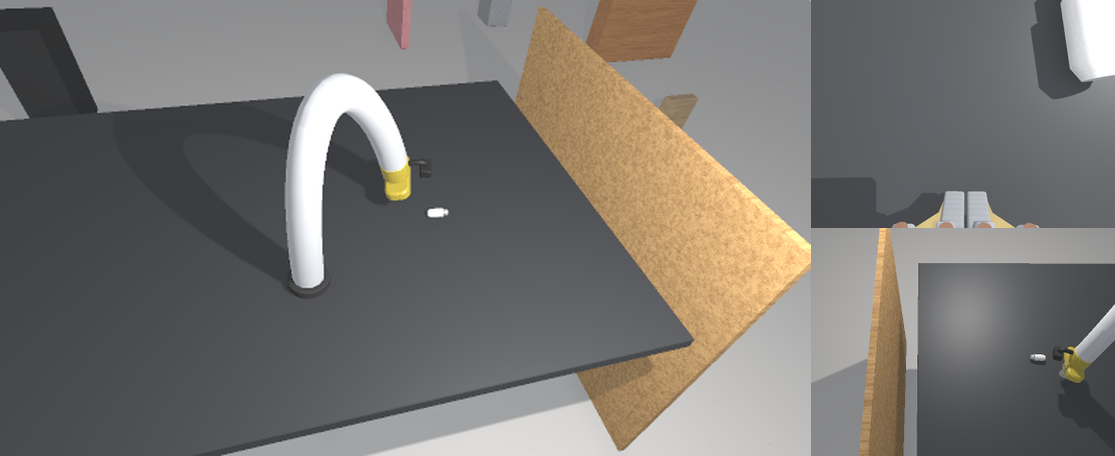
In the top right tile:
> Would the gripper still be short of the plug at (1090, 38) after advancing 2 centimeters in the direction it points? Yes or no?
No.
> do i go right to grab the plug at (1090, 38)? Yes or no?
Yes.
